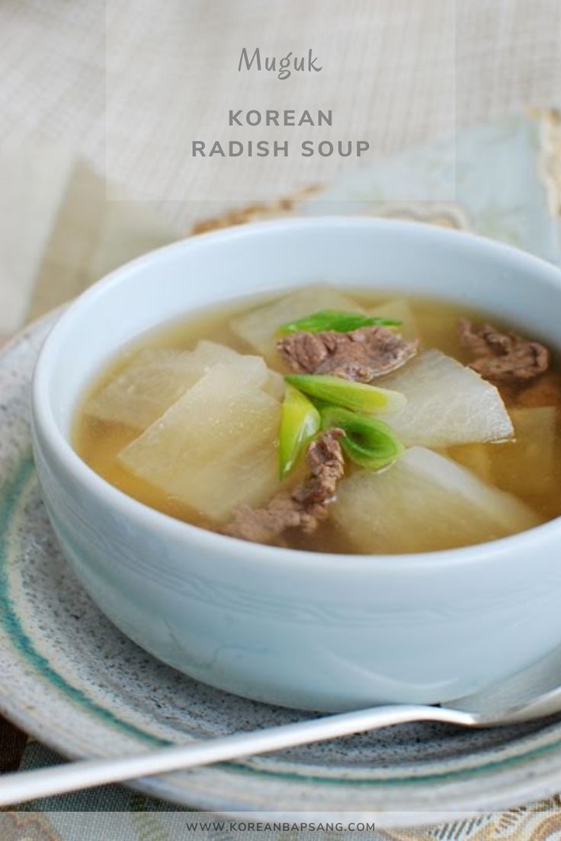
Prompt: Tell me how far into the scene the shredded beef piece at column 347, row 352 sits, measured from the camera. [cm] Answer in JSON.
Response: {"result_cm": 35.6}

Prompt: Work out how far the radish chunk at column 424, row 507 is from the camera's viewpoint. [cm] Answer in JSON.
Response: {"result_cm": 30.9}

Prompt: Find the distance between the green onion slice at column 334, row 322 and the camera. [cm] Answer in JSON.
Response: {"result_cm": 36.6}

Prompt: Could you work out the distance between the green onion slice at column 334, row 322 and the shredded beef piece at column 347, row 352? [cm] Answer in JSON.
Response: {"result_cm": 1.2}

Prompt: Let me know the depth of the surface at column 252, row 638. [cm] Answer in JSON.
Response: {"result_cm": 28.7}

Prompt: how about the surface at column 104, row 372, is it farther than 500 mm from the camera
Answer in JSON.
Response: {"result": false}

